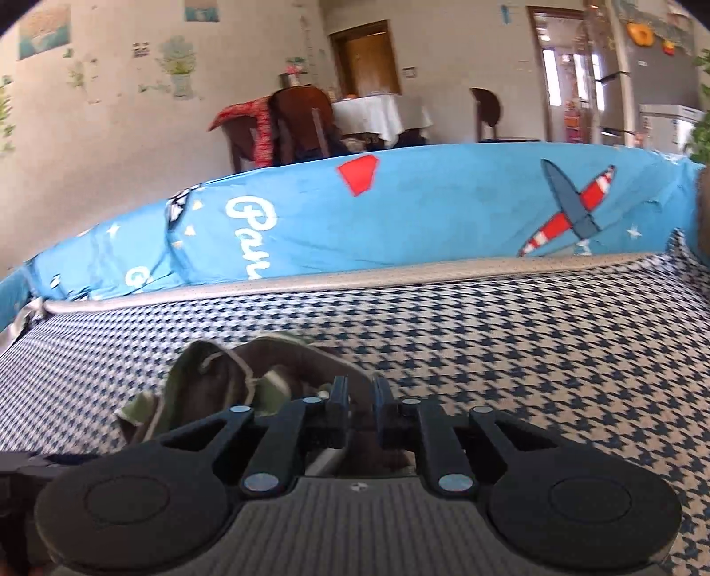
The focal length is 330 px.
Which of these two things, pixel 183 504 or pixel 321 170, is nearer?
pixel 183 504

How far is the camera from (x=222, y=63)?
1.60 m

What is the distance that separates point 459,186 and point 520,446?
1.314 feet

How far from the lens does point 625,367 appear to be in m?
0.22

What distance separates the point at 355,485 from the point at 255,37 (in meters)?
2.80

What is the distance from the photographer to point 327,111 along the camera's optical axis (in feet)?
4.27

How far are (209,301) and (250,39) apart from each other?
2.41 m

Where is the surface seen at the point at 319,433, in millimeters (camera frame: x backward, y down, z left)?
(-88, 35, 11)

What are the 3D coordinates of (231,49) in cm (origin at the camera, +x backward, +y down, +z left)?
(-163.2, -177.7, 86.3)

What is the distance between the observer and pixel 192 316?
1.488ft

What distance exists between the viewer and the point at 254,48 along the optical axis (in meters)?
1.81

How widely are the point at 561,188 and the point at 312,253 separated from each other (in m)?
0.37

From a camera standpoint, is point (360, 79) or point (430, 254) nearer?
point (430, 254)

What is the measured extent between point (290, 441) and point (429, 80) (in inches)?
165.75

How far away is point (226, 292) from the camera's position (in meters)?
0.48

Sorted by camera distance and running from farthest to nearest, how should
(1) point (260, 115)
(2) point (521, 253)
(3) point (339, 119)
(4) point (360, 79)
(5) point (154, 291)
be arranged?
(4) point (360, 79), (3) point (339, 119), (1) point (260, 115), (5) point (154, 291), (2) point (521, 253)

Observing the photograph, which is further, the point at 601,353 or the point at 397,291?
the point at 397,291

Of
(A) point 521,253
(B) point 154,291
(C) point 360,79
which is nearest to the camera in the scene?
(A) point 521,253

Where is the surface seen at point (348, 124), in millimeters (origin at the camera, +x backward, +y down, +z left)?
(-1686, -1048, 53)

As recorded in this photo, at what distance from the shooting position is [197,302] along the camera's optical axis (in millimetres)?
491

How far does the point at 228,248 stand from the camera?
493mm

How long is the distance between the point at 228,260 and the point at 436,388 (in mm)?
385

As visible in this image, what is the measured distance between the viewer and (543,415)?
218mm
